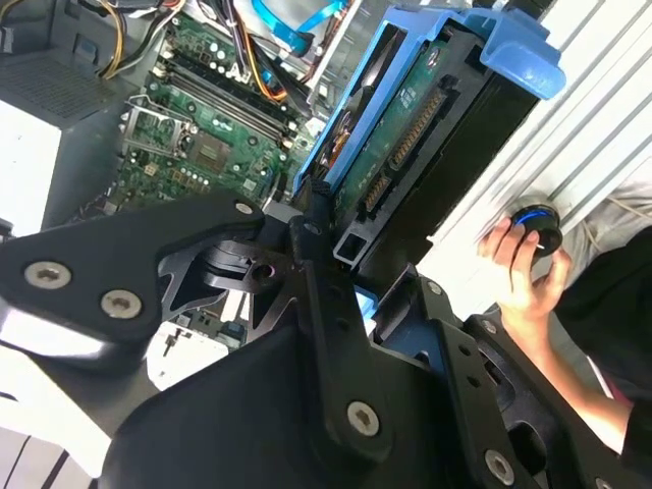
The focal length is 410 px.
> Of point (76, 302) and the disk @ (408, 132), which sits deeper in the scene?
The disk @ (408, 132)
> From where this photo was taken, how far away is point (180, 58)?
408 mm
> Which has the larger depth value, point (191, 403) or point (483, 198)?
Point (483, 198)
> Which lies at the greater depth: point (598, 327) or point (63, 426)?
Point (598, 327)
